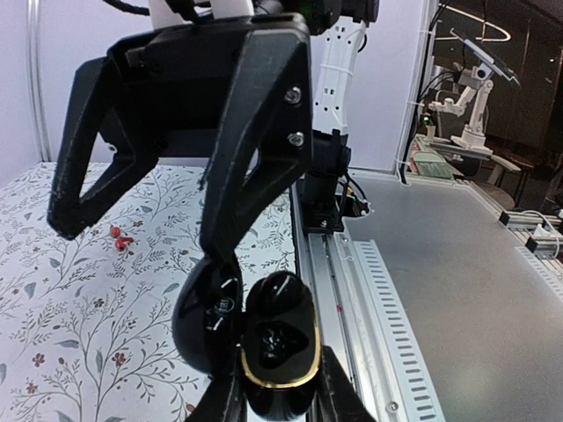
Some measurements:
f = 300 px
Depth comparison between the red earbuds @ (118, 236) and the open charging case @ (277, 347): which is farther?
The red earbuds is further.
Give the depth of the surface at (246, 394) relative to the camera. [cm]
About 7.0 cm from the camera.
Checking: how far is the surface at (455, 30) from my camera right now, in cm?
I'd say 50.9 cm.
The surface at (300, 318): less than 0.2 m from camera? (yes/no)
yes
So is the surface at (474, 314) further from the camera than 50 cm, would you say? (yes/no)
no
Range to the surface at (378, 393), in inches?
Looks like 9.4 in.
